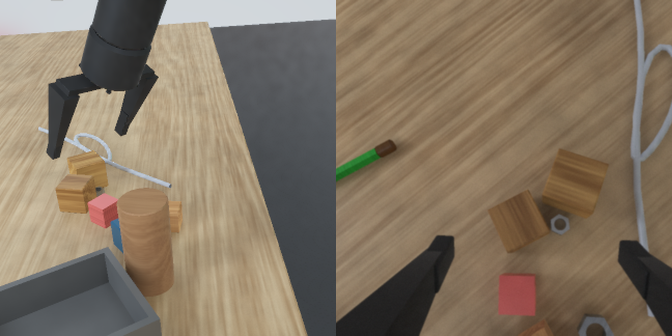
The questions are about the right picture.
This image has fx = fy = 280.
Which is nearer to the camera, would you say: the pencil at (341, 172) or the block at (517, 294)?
the block
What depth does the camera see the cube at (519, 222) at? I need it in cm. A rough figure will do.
19 cm
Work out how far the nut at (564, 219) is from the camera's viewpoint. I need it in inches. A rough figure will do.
8 in
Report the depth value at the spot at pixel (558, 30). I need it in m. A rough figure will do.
0.26 m
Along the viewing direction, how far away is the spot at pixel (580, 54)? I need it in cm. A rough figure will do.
25 cm
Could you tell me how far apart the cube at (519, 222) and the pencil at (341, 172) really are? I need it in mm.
155 mm
